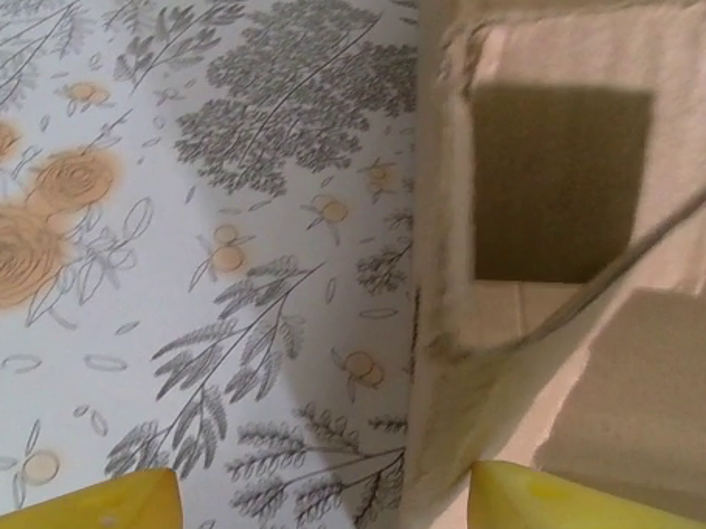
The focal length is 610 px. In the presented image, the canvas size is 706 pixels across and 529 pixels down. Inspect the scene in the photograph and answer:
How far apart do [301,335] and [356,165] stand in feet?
0.285

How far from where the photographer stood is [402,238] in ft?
0.775

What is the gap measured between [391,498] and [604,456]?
67mm

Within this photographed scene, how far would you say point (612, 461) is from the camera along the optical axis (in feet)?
0.616

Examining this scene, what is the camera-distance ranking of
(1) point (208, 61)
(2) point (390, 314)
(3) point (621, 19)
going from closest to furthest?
(3) point (621, 19)
(2) point (390, 314)
(1) point (208, 61)

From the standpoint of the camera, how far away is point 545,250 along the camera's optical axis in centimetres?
8.5

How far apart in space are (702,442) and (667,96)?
0.522 ft

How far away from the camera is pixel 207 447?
0.173 metres

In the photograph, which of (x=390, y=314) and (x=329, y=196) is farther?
(x=329, y=196)

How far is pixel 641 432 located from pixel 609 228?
0.137 meters

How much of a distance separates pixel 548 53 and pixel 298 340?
0.142 m

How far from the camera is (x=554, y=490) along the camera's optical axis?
0.081 m

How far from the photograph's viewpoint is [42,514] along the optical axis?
7.3 cm

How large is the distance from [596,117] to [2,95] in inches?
9.67

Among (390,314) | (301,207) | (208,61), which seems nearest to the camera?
(390,314)

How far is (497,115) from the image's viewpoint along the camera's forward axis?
0.078 metres

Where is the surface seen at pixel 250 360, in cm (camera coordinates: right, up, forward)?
(-3.3, -3.1, 19.2)

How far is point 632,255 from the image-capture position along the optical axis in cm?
8.0

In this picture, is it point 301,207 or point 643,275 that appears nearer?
point 643,275

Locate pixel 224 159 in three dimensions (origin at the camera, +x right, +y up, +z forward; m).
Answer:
(-0.052, 0.043, 0.243)

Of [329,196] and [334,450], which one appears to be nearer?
[334,450]

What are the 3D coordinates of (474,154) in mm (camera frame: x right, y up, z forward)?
(15, 14, 79)

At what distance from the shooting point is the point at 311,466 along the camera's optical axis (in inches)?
6.93
